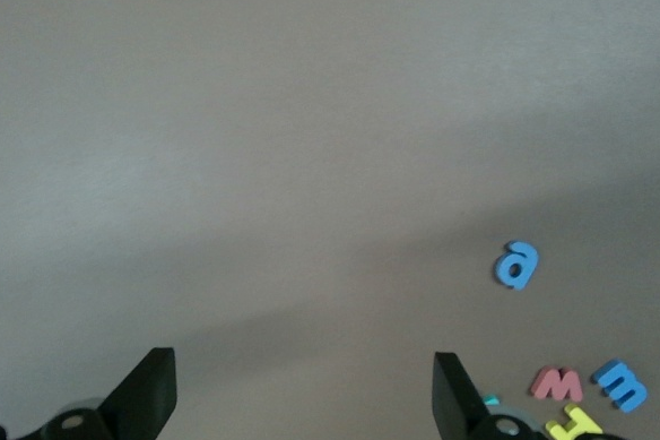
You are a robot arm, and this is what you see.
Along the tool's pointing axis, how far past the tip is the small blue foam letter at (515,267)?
about 16.4 centimetres
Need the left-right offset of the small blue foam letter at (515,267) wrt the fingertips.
14.8 centimetres to the right
